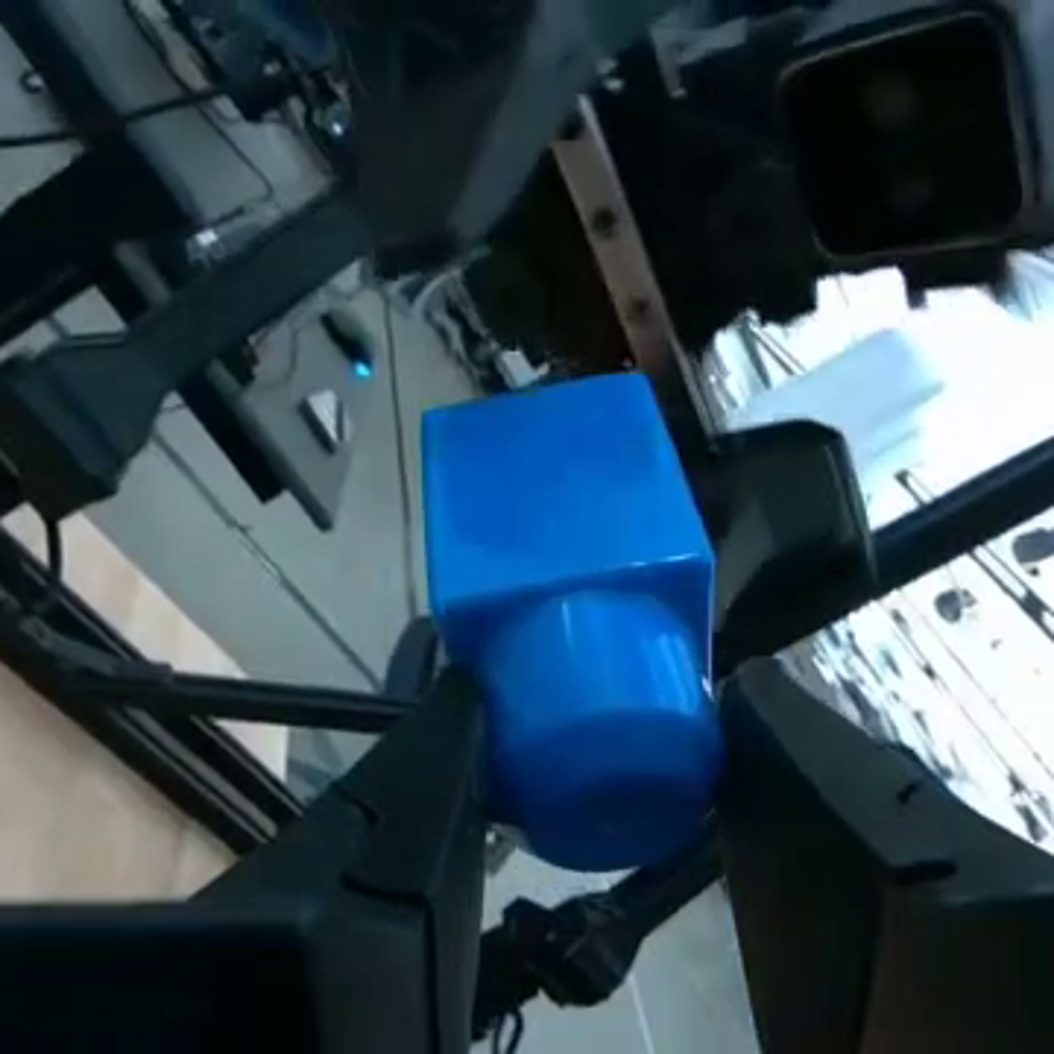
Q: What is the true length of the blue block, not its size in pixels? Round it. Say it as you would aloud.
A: Six centimetres
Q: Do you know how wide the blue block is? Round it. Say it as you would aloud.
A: Three centimetres
